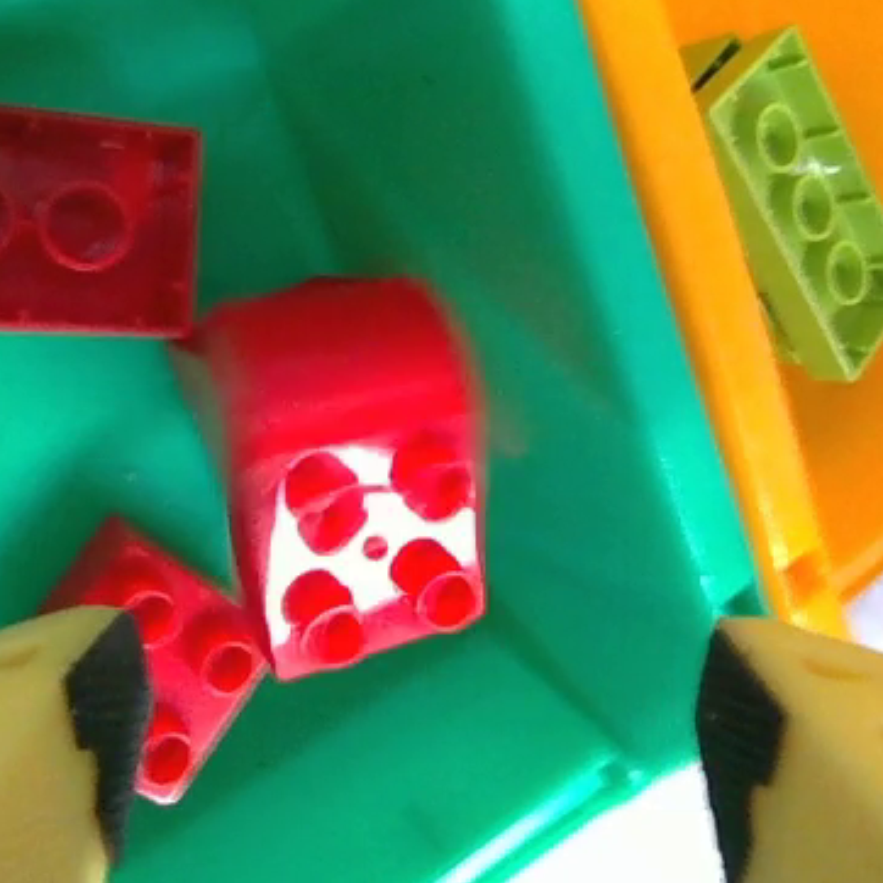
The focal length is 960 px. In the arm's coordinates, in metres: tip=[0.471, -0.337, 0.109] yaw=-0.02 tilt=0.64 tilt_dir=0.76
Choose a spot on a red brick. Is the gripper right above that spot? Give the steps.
Red brick: pixel (354, 474)
Going straight down, the gripper lands at: (268, 552)
Gap right in the image ≈ 0.012 m
Gap up in the image ≈ 0.010 m
Image right, in the arm's axes = (cos(yaw), sin(yaw)) = (cos(-0.02), sin(-0.02)) = (1.000, -0.020)
Image up, in the arm's axes = (-sin(yaw), cos(yaw)) = (0.020, 1.000)
Move = gap right × image right + gap up × image up = 0.012 × (1.000, -0.020) + 0.010 × (0.020, 1.000) = (0.012, 0.010) m
Goal = tip + move = (0.471, -0.337) + (0.012, 0.010) = (0.483, -0.327) m
Length of the move = √(0.012² + 0.010²) = 0.016 m
Lined up (within 0.02 m)? 0.016 < 0.02, so yes
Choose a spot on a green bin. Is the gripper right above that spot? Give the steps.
Green bin: pixel (571, 206)
Going straight down, the gripper lands at: (268, 552)
Gap right in the image ≈ 0.024 m
Gap up in the image ≈ 0.045 m
Image right, in the arm's axes = (cos(yaw), sin(yaw)) = (cos(-0.02), sin(-0.02)) = (1.000, -0.020)
Image up, in the arm's axes = (-sin(yaw), cos(yaw)) = (0.020, 1.000)
Move = gap right × image right + gap up × image up = 0.024 × (1.000, -0.020) + 0.045 × (0.020, 1.000) = (0.025, 0.045) m
Goal = tip + move = (0.471, -0.337) + (0.025, 0.045) = (0.496, -0.292) m
Length of the move = √(0.025² + 0.045²) = 0.051 m
Lined up (within 0.02 m)? 0.051 ≥ 0.02, so no
